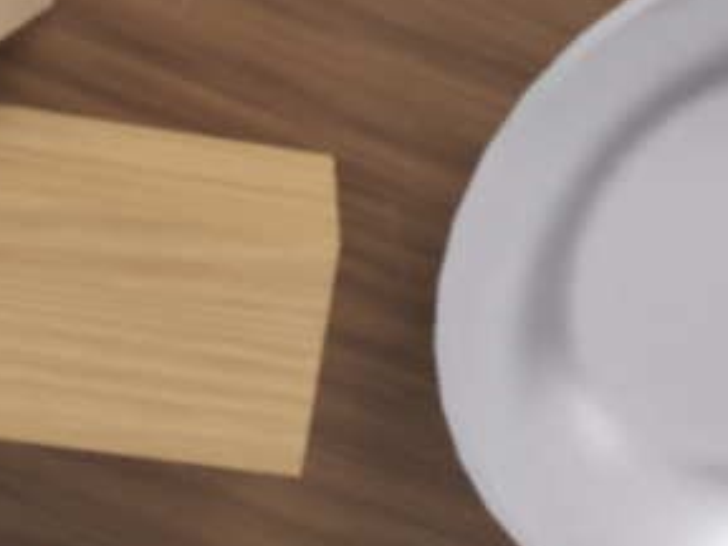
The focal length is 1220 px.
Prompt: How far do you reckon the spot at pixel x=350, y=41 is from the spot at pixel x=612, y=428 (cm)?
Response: 10.5

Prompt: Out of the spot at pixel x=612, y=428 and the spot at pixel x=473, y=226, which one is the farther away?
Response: spot at pixel x=612, y=428

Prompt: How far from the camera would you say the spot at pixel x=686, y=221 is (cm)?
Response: 26.4

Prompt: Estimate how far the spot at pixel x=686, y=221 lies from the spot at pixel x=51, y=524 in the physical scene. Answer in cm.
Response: 16.2

